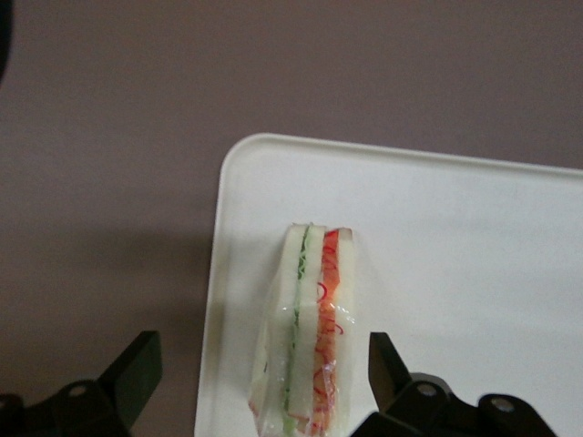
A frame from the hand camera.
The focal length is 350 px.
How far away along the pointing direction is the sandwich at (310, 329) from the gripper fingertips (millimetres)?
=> The fingertips would draw level with the sandwich at (310, 329) after a forward move of 29 mm.
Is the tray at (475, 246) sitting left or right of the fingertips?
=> Relative to the end effector, the tray at (475, 246) falls on the right.
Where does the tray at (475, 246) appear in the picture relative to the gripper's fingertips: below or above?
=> In the picture, the tray at (475, 246) is above the gripper's fingertips.
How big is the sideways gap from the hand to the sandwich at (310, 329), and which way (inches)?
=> Laterally, the sandwich at (310, 329) lies away from the gripper tips by 0.8 in to the right.
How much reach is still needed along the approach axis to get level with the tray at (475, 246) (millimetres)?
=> Projected onto the approach axis, the distance from the fingertips to the tray at (475, 246) comes to 119 mm.
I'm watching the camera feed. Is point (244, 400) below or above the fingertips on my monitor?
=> In the 2D image, point (244, 400) is below the fingertips.
